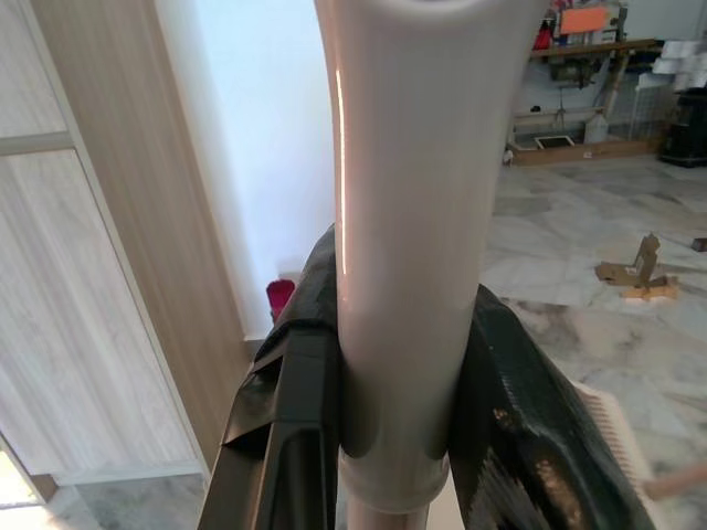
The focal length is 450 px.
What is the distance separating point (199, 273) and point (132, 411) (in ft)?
1.088

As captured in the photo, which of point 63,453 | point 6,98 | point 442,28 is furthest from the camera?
point 63,453

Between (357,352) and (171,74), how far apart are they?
1164mm

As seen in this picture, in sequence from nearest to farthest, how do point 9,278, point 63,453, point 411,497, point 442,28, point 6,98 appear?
point 442,28 < point 411,497 < point 6,98 < point 9,278 < point 63,453

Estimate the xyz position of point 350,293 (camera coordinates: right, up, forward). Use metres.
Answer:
(-0.001, -0.004, 0.064)

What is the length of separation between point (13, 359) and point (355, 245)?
1.034m

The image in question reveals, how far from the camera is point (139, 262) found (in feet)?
2.645

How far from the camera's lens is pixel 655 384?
117.5 cm

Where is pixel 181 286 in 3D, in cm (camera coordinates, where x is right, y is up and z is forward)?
(-37.8, -4.4, 96.1)

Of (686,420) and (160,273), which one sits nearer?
(160,273)

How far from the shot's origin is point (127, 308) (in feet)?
2.623

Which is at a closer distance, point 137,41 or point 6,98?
point 6,98

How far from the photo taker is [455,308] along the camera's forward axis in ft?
0.207

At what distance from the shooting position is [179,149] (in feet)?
3.396

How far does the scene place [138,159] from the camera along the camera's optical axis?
84.5cm

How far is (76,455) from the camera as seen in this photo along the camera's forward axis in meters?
0.961

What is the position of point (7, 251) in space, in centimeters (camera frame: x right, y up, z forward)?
(-58.5, 2.5, 74.2)

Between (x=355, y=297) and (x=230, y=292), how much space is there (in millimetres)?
1271

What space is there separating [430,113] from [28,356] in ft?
3.348

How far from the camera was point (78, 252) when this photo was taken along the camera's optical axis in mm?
747

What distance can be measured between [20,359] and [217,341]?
40.3 centimetres

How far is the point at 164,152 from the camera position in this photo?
3.130 ft

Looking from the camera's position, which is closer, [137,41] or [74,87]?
[74,87]
